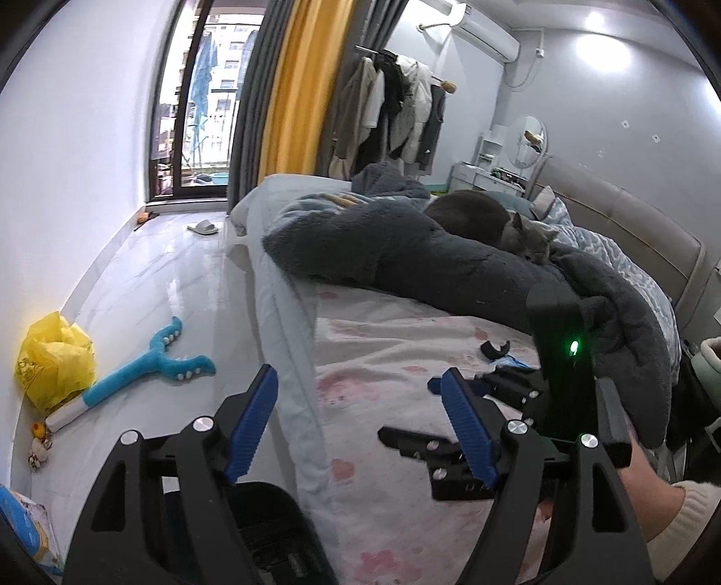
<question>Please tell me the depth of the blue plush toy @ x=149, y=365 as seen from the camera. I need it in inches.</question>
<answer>around 25.1 inches</answer>
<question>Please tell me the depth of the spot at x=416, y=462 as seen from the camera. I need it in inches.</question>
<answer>around 8.4 inches</answer>
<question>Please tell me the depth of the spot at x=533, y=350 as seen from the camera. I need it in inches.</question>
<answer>around 15.9 inches</answer>
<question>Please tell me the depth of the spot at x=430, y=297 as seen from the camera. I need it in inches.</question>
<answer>around 17.7 inches</answer>
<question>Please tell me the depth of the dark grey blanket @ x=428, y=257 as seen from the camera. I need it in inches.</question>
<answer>around 16.9 inches</answer>
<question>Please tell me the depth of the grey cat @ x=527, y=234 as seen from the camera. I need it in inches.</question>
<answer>around 18.5 inches</answer>
